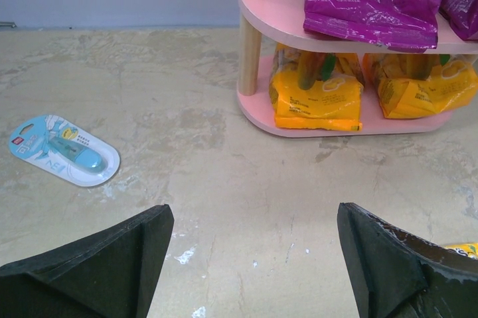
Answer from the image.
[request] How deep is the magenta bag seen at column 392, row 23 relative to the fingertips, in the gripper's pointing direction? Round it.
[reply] 20 cm
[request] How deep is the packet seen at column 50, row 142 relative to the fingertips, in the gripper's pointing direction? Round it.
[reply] 21 cm
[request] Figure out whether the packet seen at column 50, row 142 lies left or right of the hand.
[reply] left
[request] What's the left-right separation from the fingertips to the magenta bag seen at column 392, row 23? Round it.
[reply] right 12 cm
